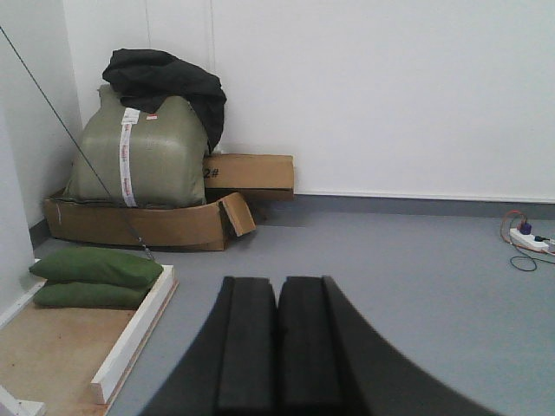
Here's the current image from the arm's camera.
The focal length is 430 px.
- Depth estimate for the surface at (349,106), please. (Unit: m) Roughly is fine. Digits only.
= 2.3
- Would you say the surface at (329,22) lies more than 3 metres from where the camera is?
= no
- Which is farther out, the surface at (278,126) or the surface at (91,154)?
= surface at (278,126)
- Compare the surface at (74,80) with the surface at (125,80): which one is closer to the camera?
= surface at (125,80)
